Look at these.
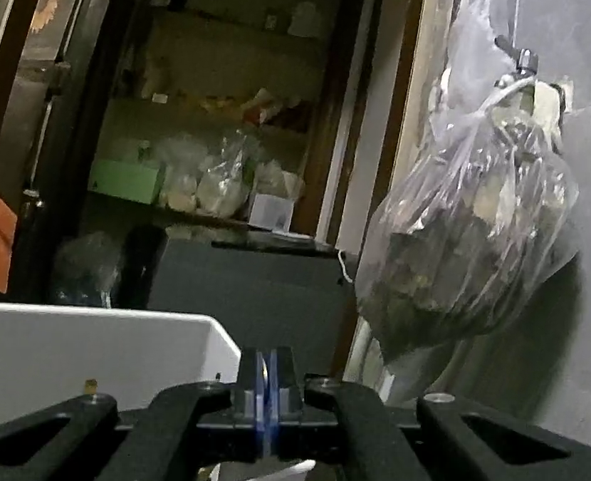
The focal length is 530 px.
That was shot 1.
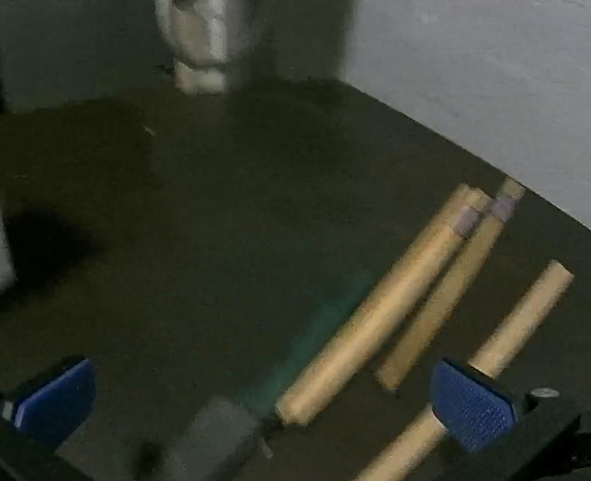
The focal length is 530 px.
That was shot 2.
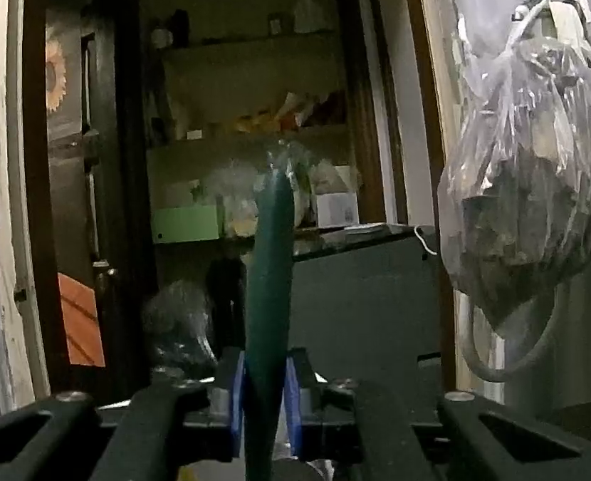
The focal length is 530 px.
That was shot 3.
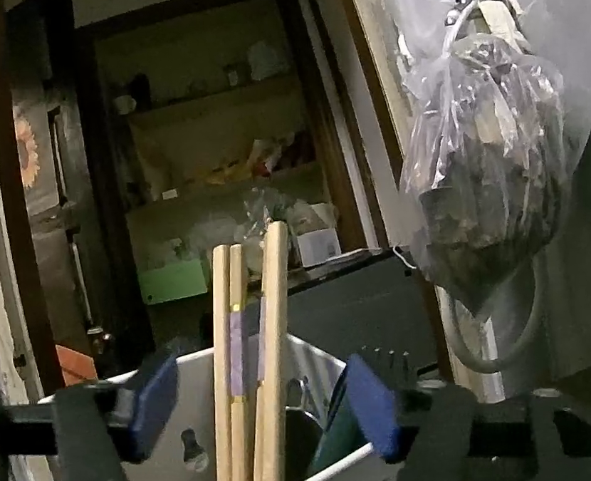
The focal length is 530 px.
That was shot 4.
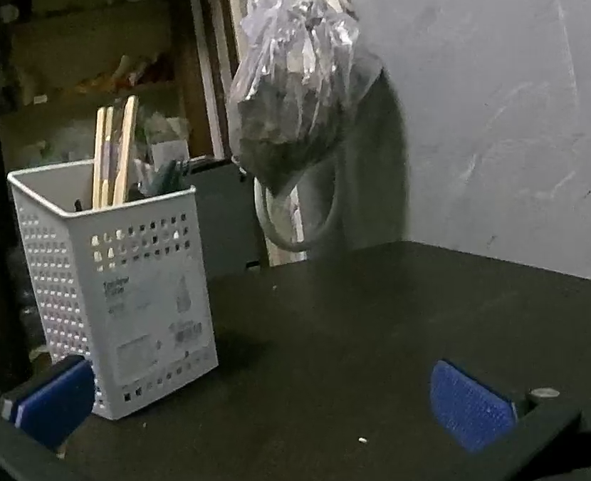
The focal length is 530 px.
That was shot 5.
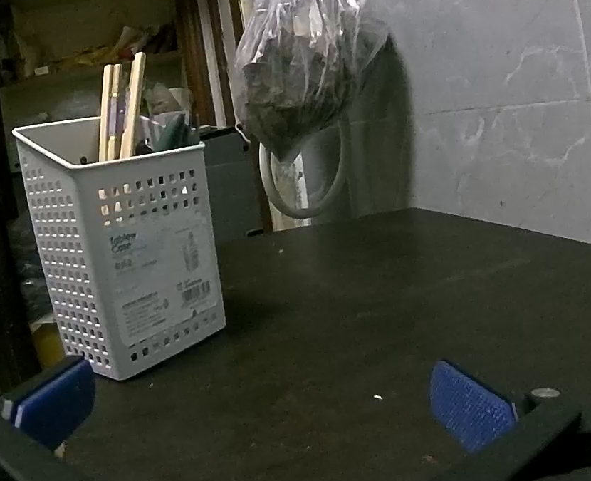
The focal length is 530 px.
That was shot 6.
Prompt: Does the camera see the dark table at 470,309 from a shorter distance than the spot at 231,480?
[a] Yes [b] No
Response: b

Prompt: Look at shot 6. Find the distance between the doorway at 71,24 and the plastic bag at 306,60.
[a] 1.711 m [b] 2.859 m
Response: a

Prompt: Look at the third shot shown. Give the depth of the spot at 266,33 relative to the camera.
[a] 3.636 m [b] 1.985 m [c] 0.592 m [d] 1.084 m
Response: b

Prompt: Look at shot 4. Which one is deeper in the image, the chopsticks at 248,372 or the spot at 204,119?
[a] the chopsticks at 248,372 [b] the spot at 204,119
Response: b

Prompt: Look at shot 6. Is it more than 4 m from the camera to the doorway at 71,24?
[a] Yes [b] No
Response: b

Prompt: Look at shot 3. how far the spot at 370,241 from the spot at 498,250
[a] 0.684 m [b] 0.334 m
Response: a

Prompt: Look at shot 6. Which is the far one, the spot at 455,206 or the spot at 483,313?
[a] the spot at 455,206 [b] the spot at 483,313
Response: a

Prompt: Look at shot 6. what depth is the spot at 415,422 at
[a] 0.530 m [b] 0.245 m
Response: b

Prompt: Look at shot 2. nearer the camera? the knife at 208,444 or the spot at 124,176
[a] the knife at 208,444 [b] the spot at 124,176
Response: a

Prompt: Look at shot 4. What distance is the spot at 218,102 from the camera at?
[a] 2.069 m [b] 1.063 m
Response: a

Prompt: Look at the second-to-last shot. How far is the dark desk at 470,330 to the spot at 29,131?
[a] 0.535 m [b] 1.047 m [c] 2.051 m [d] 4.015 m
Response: c

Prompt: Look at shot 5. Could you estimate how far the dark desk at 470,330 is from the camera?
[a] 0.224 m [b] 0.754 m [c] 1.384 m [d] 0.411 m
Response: d

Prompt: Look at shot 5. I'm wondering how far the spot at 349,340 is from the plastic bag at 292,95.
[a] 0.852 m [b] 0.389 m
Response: b

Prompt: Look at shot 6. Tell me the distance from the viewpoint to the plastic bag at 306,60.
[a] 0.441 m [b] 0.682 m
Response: b

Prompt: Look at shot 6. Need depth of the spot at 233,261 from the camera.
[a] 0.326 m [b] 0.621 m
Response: b

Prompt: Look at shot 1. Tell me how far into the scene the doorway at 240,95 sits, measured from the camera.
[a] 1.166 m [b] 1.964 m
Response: b

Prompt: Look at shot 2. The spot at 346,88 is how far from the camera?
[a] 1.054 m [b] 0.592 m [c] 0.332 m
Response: b

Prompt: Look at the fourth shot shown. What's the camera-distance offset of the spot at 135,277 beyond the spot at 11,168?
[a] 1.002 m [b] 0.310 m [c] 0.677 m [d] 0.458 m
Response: a

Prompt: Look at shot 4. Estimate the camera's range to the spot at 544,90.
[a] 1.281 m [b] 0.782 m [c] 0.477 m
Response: c

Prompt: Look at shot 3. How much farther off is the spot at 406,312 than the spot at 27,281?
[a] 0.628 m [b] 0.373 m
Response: b

